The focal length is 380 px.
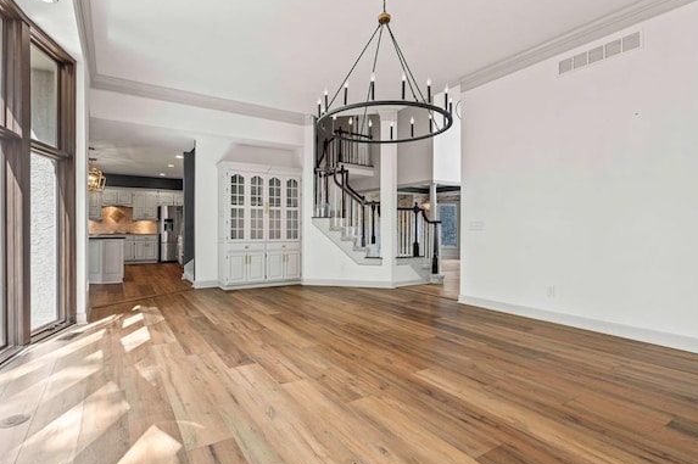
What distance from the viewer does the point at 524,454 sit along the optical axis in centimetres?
188

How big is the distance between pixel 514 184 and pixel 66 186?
210 inches

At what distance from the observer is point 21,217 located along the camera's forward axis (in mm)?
3274

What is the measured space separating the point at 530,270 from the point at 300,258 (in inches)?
165

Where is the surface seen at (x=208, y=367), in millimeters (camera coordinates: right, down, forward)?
(-1102, 1058, 2946)

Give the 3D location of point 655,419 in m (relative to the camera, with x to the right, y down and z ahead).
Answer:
(1.77, 1.08, 2.24)

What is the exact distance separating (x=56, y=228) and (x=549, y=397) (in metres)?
4.90

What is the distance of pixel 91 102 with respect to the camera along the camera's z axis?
5.20 m

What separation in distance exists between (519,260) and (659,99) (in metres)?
2.16

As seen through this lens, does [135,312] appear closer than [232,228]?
Yes

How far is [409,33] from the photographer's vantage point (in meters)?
4.17

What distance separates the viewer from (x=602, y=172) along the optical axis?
403cm

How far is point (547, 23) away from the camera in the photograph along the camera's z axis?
4.01 meters

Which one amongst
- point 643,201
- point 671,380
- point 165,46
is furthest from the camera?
point 165,46

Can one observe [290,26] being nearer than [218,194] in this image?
Yes

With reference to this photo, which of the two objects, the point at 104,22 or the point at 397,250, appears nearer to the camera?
the point at 104,22

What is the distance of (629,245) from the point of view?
3.85 meters

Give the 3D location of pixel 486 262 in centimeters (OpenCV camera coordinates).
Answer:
(187, 41, 519)

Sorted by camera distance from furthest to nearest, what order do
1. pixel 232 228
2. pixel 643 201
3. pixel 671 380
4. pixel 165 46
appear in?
pixel 232 228
pixel 165 46
pixel 643 201
pixel 671 380

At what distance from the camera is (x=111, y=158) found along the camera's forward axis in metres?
9.05

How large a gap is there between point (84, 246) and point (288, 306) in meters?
2.56

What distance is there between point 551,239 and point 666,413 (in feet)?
8.01

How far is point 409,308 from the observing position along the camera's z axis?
5.17 meters
